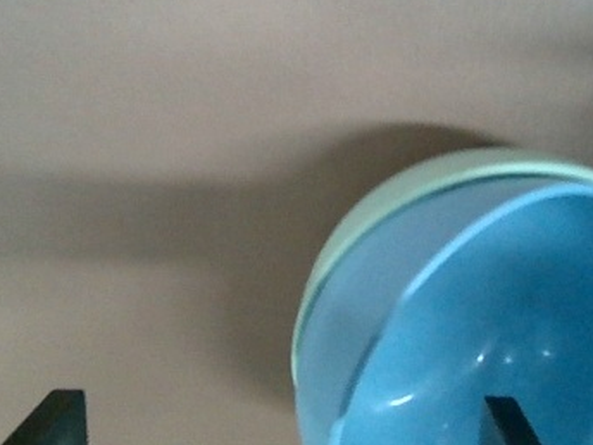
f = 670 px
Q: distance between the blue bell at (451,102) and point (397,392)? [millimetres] This image doesn't seem to have a blue bell in it.
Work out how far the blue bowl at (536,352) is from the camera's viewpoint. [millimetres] 255 millimetres.
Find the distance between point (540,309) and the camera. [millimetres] 250 millimetres.
